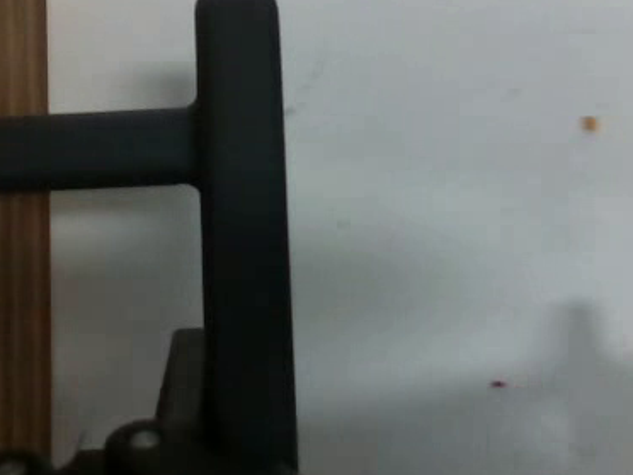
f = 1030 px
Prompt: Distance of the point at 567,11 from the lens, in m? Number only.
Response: 0.238

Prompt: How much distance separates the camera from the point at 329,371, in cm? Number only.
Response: 22.5

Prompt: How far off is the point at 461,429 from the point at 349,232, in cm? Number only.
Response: 4.9

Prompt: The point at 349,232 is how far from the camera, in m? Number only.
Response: 0.229

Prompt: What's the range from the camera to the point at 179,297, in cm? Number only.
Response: 22.9

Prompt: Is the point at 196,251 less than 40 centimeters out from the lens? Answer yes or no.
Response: Yes

